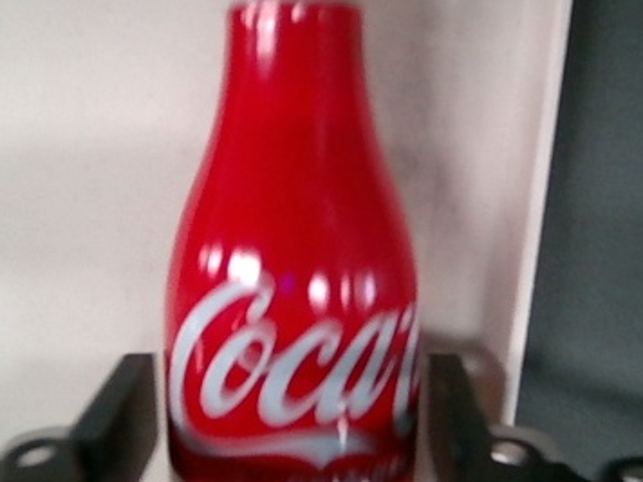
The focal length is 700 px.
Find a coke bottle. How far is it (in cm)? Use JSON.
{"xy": [295, 289], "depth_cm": 12.3}
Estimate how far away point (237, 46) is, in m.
0.14
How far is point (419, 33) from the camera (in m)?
0.17
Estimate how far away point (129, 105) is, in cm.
18.9
